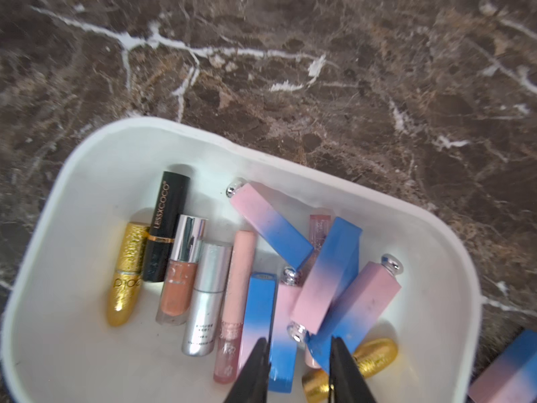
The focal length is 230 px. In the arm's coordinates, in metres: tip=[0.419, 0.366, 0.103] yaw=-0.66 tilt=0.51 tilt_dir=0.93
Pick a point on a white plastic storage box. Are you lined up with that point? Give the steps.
White plastic storage box: at (76, 360)
Spot straight below the gripper: (300, 288)
Error right in the image ~ -0.143 m
Error up in the image ~ -0.041 m
Image right, in the arm's axes = (cos(yaw), sin(yaw)) = (cos(-0.66), sin(-0.66)) = (0.790, -0.613)
Image up, in the arm's axes = (-sin(yaw), cos(yaw)) = (0.613, 0.790)
Move = error right * image right + error up * image up = -0.143 * (0.790, -0.613) + (-0.041) * (0.613, 0.790) = (-0.138, 0.055) m
Goal = tip + move = (0.419, 0.366) + (-0.138, 0.055) = (0.281, 0.421) m
Distance to move = sqrt((-0.138)**2 + 0.055**2) = 0.149 m
Lined up (within 0.02 m)? 0.149 >= 0.02, so no
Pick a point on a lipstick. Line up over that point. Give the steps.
Lipstick: at (172, 193)
Spot straight below the gripper: (300, 288)
Error right in the image ~ -0.098 m
Error up in the image ~ 0.059 m
Image right, in the arm's axes = (cos(yaw), sin(yaw)) = (cos(-0.66), sin(-0.66)) = (0.790, -0.613)
Image up, in the arm's axes = (-sin(yaw), cos(yaw)) = (0.613, 0.790)
Move = error right * image right + error up * image up = -0.098 * (0.790, -0.613) + 0.059 * (0.613, 0.790) = (-0.041, 0.107) m
Goal = tip + move = (0.419, 0.366) + (-0.041, 0.107) = (0.378, 0.473) m
Distance to move = sqrt((-0.041)**2 + 0.107**2) = 0.115 m
Lined up already (within 0.02 m)? 0.115 >= 0.02, so no
